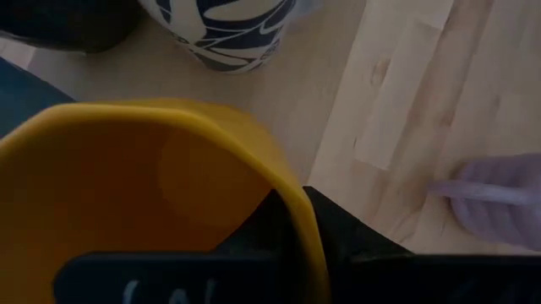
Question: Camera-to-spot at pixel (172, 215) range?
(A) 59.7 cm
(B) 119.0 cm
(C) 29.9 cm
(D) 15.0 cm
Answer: D

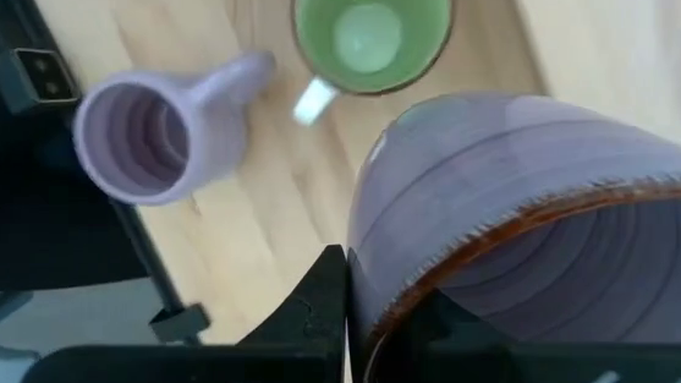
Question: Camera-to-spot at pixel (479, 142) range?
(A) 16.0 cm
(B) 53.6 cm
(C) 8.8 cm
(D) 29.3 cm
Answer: C

